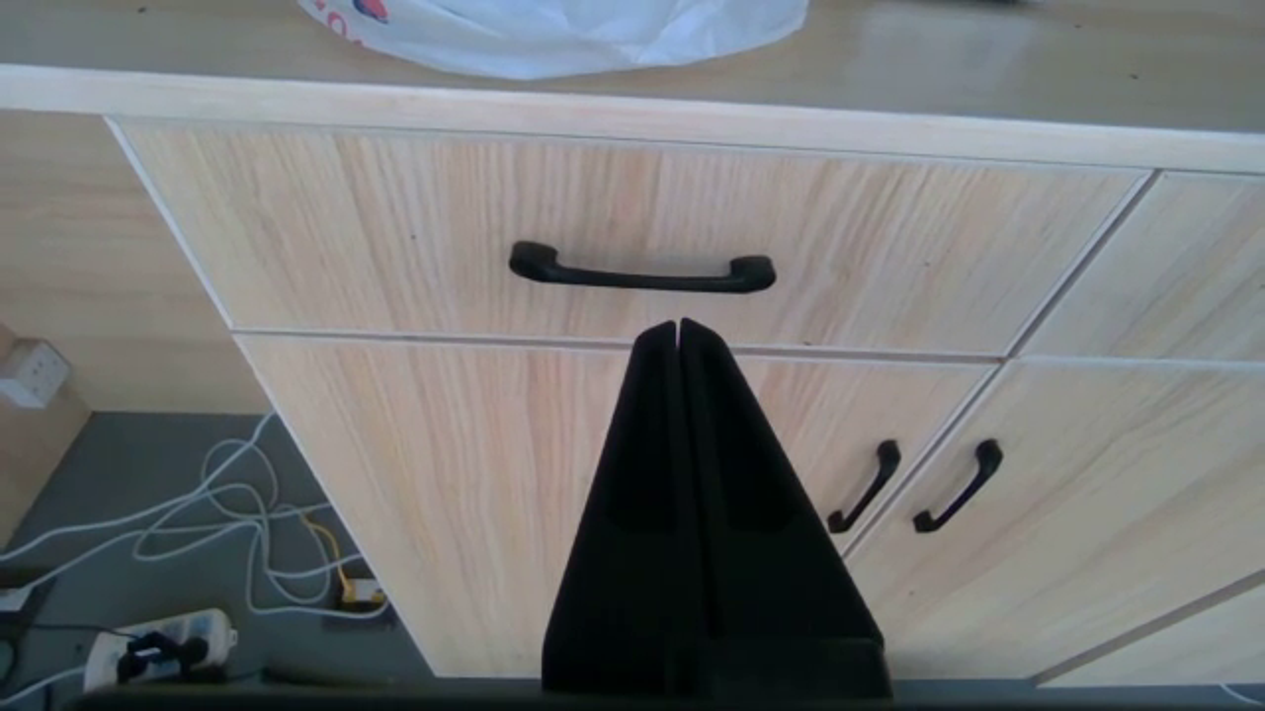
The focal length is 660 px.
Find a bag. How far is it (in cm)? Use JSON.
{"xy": [554, 30], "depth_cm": 23.2}
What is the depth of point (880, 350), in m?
0.336
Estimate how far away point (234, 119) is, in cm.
23.7
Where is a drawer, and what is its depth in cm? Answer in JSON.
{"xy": [356, 236], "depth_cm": 26.9}
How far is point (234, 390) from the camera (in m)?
1.167
